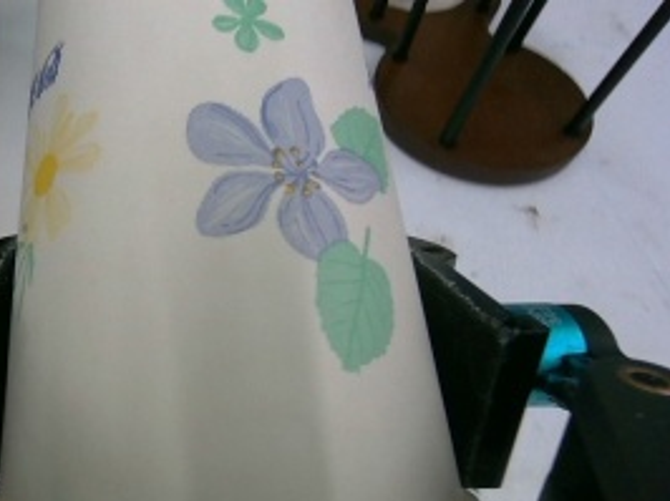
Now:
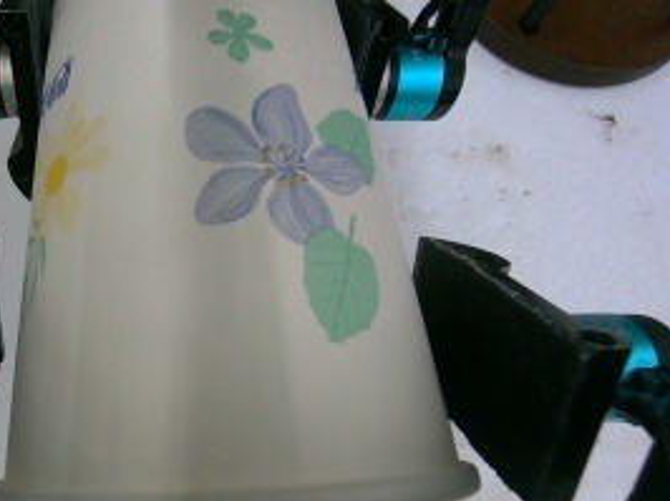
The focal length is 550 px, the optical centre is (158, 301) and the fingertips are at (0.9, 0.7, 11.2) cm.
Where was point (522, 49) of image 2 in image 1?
[447, 159]
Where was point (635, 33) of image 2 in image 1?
[536, 142]
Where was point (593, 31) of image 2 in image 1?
[501, 143]
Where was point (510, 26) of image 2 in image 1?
[432, 142]
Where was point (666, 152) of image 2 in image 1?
[587, 234]
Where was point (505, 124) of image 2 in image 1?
[444, 219]
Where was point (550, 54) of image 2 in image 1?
[470, 162]
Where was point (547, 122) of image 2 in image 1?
[480, 215]
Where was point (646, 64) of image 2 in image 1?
[549, 164]
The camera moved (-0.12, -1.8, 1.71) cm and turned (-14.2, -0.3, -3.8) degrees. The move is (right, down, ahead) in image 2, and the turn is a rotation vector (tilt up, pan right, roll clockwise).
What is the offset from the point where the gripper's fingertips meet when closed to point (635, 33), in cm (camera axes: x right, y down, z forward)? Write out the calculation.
In image 1: (536, 142)
Lens distortion: small
With the camera's turn undone = (536, 142) rotated by (14.2, 0.3, 3.8) degrees = (596, 8)
Parallax in x = 596 - 635 = -39 px
Pixels from centre = 596 - 158 = 438 px
Depth = (focal length × move right - pixels from centre × move ahead) / parallax = (550 × (-0.12) - 438 × 1.71) / (-39) = (-66 - 748.98) / (-39) = -814.98 / (-39) = 20.9 cm
Right of the camera ≈ 18.3 cm
Down from the camera ≈ -10.3 cm
Offset = (right, down, depth) - fingertips = (18.3, -10.3, 20.9) - (0.9, 0.7, 11.2) = (17.4, -11.0, 9.7) cm
Between the fingers? no
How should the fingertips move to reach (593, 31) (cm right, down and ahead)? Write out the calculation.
In image 1: (501, 143)
Lens distortion: small
With the camera's turn undone = (501, 143) rotated by (14.2, 0.3, 3.8) degrees = (557, 7)
Parallax in x = 557 - 593 = -36 px
Pixels from centre = 557 - 158 = 399 px
Depth = (focal length × move right - pixels from centre × move ahead) / parallax = (550 × (-0.12) - 399 × 1.71) / (-36) = (-66 - 682.29) / (-36) = -748.29 / (-36) = 20.8 cm
Right of the camera ≈ 16.6 cm
Down from the camera ≈ -10.3 cm
Offset = (right, down, depth) - fingertips = (16.6, -10.3, 20.8) - (0.9, 0.7, 11.2) = (15.7, -11.0, 9.6) cm
Between the fingers? no
